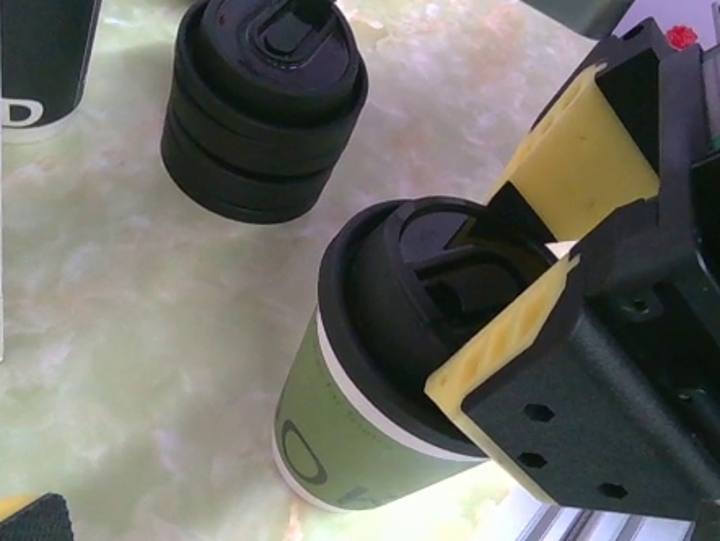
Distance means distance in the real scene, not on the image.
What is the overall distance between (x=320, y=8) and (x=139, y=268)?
0.477 ft

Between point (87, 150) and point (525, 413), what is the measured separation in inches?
10.64

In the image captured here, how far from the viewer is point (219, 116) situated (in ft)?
0.903

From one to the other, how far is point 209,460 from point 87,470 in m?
0.045

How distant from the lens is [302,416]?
0.216 meters

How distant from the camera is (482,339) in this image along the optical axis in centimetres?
14.3

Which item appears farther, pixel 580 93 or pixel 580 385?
pixel 580 93

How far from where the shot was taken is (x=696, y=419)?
114mm

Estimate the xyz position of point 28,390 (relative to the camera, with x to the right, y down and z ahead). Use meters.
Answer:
(-0.127, 0.046, 0.244)

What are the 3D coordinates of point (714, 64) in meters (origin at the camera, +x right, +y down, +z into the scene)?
(0.073, -0.043, 0.131)

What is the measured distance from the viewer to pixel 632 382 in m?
0.110

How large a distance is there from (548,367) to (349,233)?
9.8 centimetres

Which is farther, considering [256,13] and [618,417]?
[256,13]

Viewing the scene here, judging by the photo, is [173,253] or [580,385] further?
[173,253]

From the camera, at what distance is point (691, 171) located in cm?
10.8

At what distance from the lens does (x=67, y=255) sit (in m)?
0.282

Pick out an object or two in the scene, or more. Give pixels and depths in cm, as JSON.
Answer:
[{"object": "takeout coffee", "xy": [368, 404], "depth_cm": 17.6}]

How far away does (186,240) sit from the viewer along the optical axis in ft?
1.018
